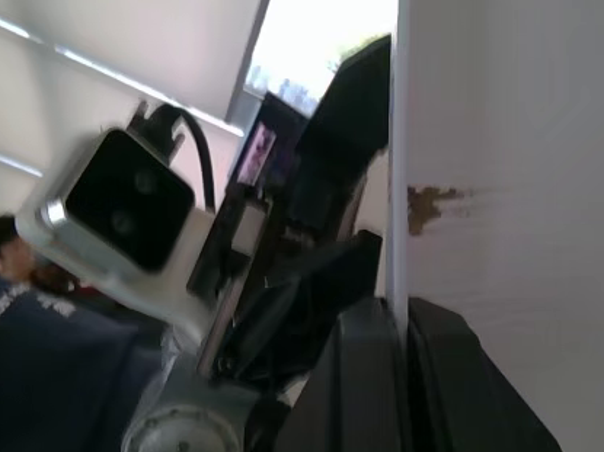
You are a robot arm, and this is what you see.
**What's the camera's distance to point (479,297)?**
0.122 m

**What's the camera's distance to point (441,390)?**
0.068 m

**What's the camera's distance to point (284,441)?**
0.064 m

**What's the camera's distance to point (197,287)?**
0.201 m

